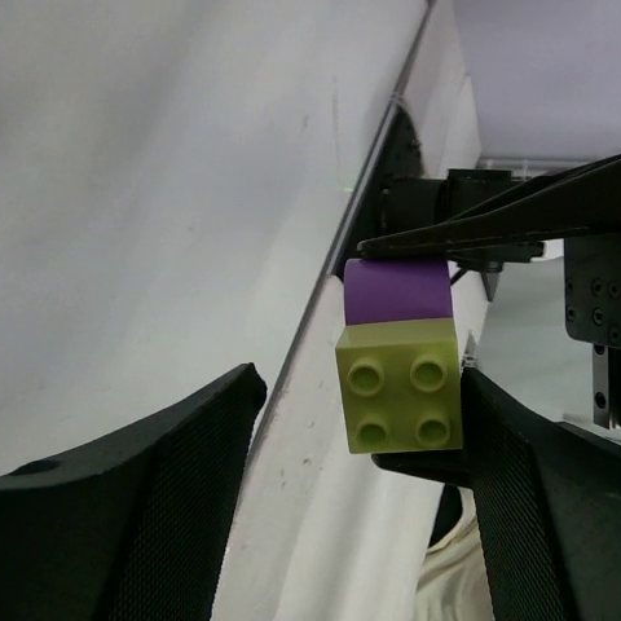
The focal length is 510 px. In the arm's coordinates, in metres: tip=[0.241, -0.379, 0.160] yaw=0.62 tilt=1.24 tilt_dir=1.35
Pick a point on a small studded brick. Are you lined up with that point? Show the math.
Small studded brick: pixel (400, 391)
Spot straight below the gripper: (43, 321)
Error right in the image ≈ -0.016 m (as if seen from straight overhead; perspective puts the point's pixel right of the landing spot)
Error up in the image ≈ 0.004 m
Image right, in the arm's axes = (cos(yaw), sin(yaw)) = (cos(0.62), sin(0.62)) = (0.814, 0.581)
Image up, in the arm's axes = (-sin(yaw), cos(yaw)) = (-0.581, 0.814)
Move = error right * image right + error up * image up = -0.016 * (0.814, 0.581) + 0.004 * (-0.581, 0.814) = (-0.015, -0.006) m
Goal = tip + move = (0.241, -0.379) + (-0.015, -0.006) = (0.226, -0.385) m
Distance to move = sqrt((-0.015)^2 + (-0.006)^2) = 0.016 m
Lined up (within 0.02 m)? 0.016 < 0.02, so yes
